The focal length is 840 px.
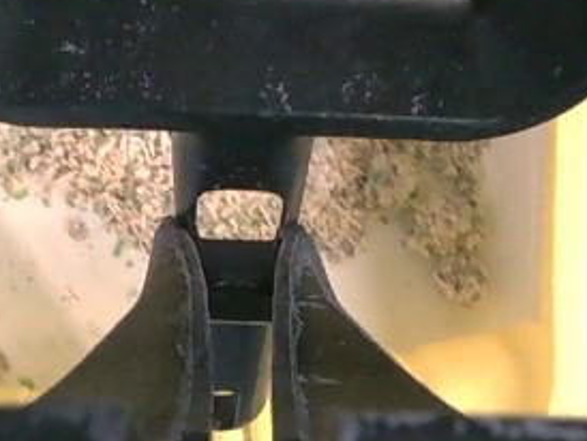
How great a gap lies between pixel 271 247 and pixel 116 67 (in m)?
0.038

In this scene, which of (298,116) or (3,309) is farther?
(3,309)

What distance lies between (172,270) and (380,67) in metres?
0.041

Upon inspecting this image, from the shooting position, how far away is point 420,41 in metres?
0.119

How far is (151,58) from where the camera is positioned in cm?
11.6

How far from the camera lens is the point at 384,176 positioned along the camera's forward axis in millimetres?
349

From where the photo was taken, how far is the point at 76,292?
359mm

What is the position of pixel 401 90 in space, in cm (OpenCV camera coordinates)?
(1.5, -1.8, 11.6)

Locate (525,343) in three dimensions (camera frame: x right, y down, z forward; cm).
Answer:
(7.5, 3.9, 27.9)

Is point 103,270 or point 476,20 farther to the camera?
point 103,270

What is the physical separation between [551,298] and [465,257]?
0.092m

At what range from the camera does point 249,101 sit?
115 mm

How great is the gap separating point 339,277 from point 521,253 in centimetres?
7.6

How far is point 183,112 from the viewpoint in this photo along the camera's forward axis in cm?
11.5

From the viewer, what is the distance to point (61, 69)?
0.377ft

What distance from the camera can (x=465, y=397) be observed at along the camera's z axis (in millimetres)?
284

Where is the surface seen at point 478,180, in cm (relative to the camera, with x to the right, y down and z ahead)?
(7.9, -1.7, 36.0)

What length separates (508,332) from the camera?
28.8cm

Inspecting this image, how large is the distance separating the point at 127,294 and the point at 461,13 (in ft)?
0.869

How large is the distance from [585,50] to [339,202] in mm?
248
